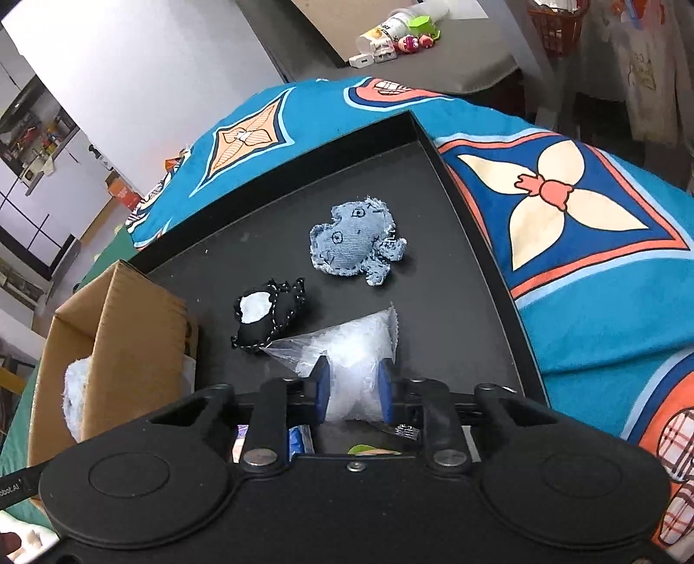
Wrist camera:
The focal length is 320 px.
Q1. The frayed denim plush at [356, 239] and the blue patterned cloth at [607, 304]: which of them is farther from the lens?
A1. Looking at the frayed denim plush at [356, 239] and the blue patterned cloth at [607, 304], the one further back is the frayed denim plush.

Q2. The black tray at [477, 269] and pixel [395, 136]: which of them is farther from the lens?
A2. Looking at the black tray at [477, 269] and pixel [395, 136], the one further back is pixel [395, 136].

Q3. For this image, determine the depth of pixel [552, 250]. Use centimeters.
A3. The camera is separated from pixel [552, 250] by 18.1 cm.

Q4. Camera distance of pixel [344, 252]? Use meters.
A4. The distance between the lens and pixel [344, 252] is 0.219 m.

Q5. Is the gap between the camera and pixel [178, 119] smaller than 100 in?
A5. Yes.

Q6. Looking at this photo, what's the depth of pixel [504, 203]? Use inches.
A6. Looking through the camera, pixel [504, 203] is about 8.2 in away.

